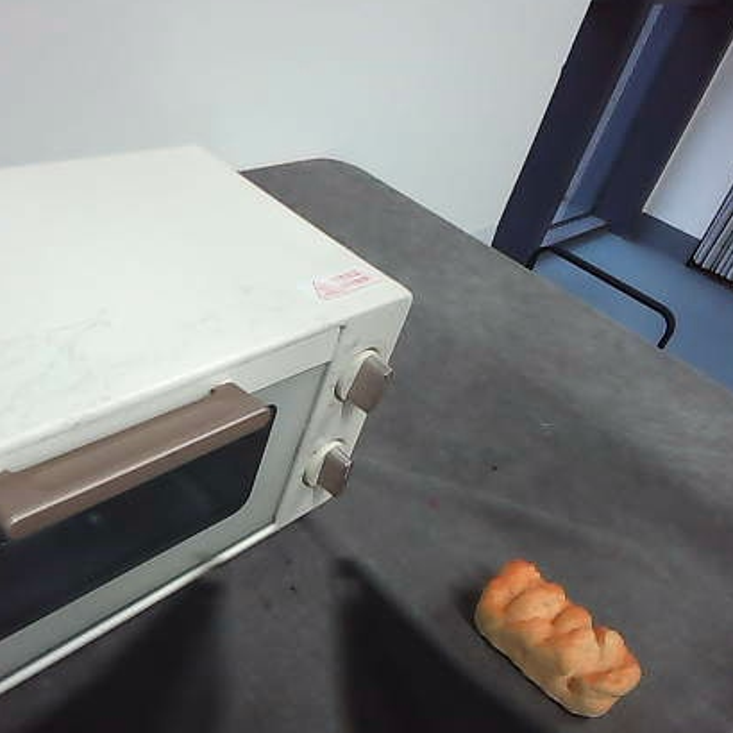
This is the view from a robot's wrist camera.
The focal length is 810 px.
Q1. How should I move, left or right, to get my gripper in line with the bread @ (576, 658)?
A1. right

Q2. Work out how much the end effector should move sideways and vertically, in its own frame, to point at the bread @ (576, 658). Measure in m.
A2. right 0.182; down 0.263

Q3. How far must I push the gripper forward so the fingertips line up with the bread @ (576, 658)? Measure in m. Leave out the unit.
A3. 0.312

